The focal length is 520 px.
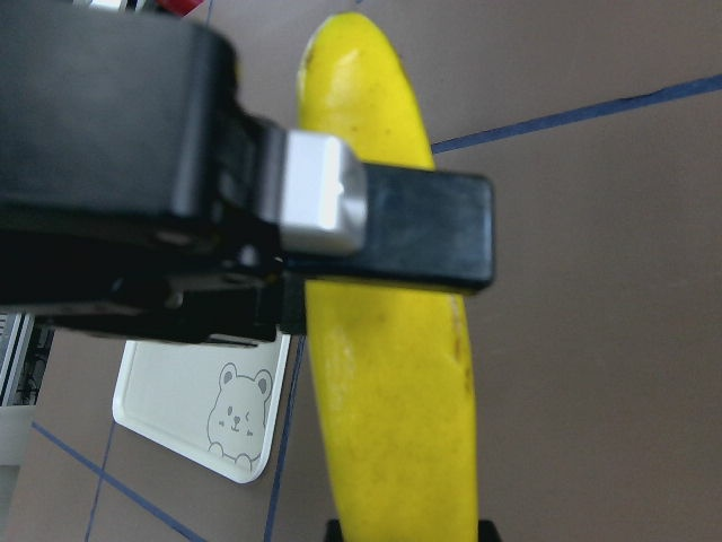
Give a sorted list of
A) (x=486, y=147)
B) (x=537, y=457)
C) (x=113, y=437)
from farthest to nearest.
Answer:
(x=113, y=437)
(x=486, y=147)
(x=537, y=457)

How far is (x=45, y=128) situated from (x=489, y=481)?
345 millimetres

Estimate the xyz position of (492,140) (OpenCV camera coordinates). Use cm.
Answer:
(10.2, -10.1, 40.9)

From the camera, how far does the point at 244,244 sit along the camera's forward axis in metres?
0.076

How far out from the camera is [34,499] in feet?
2.999

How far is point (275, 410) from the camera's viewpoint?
50.9 centimetres

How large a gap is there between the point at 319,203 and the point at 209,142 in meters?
0.019

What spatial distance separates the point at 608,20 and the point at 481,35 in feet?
0.361

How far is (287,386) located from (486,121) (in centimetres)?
30.5

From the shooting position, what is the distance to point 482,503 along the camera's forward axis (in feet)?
1.126

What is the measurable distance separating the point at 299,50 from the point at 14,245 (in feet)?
2.073

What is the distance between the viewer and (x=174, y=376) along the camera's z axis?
2.199ft

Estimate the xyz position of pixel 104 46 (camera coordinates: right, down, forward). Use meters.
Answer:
(-0.031, -0.027, 0.062)

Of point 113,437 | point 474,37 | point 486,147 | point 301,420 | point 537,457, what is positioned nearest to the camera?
point 537,457

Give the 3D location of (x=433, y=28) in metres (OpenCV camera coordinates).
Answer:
(0.067, -0.225, 0.488)

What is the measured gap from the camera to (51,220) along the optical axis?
0.062m

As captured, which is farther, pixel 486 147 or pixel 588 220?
pixel 486 147

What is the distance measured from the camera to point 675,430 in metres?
0.278

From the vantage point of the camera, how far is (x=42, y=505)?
34.75 inches

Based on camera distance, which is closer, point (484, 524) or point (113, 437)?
point (484, 524)

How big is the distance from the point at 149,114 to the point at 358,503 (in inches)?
3.19

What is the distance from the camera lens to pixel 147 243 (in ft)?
0.218
